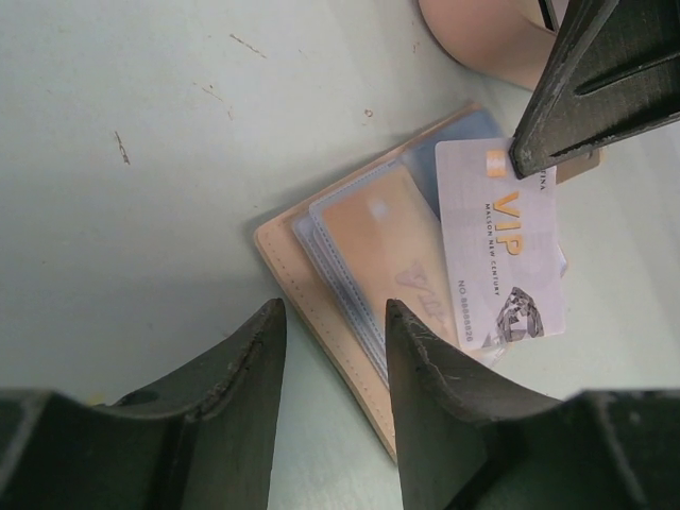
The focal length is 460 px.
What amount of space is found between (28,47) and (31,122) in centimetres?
2.4

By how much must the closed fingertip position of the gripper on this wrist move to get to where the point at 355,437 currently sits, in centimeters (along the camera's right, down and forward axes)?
(0.7, 4.5, 0.8)

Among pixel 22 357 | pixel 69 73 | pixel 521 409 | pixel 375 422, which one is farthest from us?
pixel 375 422

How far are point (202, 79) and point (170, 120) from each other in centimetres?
2.2

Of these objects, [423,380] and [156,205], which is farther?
[156,205]

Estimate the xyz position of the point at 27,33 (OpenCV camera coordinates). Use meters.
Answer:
(-0.093, -0.065, 0.134)

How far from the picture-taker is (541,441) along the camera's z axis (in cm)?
4.1

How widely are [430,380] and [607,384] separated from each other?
0.715 feet

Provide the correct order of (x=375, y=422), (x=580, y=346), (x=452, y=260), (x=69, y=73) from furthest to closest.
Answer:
1. (x=580, y=346)
2. (x=452, y=260)
3. (x=375, y=422)
4. (x=69, y=73)

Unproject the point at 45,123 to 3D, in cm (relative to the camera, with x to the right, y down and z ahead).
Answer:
(-8.5, -3.8, 13.0)

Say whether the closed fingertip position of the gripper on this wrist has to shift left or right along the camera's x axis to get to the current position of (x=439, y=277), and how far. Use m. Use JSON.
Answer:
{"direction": "right", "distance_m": 0.042}

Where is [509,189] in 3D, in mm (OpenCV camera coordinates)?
(71, -27, 192)

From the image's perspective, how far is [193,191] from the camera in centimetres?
14.9

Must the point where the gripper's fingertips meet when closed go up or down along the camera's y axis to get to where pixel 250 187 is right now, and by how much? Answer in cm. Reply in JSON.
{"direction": "up", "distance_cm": 4.2}

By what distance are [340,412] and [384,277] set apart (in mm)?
50

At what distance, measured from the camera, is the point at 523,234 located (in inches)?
7.68

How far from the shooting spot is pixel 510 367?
20.9 cm

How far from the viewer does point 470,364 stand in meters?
0.09

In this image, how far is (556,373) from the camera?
0.23 metres

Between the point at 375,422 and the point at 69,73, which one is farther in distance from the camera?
the point at 375,422

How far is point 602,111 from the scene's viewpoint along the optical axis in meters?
0.18

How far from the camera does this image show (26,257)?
119mm

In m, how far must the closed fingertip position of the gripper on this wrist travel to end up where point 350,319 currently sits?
0.01

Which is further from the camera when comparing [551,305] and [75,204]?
[551,305]

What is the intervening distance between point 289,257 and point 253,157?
39mm

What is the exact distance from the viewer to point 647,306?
0.30 meters

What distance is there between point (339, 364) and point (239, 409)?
0.08 meters
